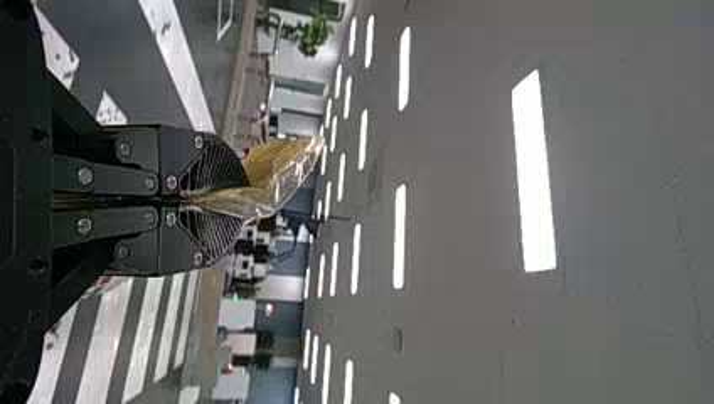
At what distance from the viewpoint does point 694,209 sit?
4.202 feet

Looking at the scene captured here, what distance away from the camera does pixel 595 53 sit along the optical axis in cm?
181.9

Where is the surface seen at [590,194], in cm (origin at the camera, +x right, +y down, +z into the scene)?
(111.5, -2.8, 173.6)

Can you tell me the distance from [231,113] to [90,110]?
4.678 metres

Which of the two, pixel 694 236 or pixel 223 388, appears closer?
pixel 694 236

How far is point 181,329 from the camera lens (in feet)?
17.118

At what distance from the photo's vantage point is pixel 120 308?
3.025 metres

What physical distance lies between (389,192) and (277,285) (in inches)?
429.66

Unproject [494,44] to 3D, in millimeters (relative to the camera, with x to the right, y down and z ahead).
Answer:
(1082, -1232, 2869)

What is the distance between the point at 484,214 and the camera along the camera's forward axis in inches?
106.23

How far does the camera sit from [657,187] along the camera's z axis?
141.9 centimetres

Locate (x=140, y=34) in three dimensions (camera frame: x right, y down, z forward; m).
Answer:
(-1.675, -1.285, 2.799)

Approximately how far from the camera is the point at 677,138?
1.365 meters

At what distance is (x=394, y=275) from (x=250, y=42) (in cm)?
596.0

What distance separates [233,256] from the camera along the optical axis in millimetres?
8855

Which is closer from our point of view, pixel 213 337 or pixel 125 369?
pixel 125 369

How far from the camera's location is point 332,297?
28.753ft

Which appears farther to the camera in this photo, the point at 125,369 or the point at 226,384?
the point at 226,384

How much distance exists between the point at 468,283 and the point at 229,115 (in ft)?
18.119

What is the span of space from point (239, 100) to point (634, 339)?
23.584ft

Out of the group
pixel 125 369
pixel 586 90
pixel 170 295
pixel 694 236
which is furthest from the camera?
pixel 170 295

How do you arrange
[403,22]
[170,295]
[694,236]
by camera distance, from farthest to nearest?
[403,22], [170,295], [694,236]

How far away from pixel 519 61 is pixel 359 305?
15.473 feet
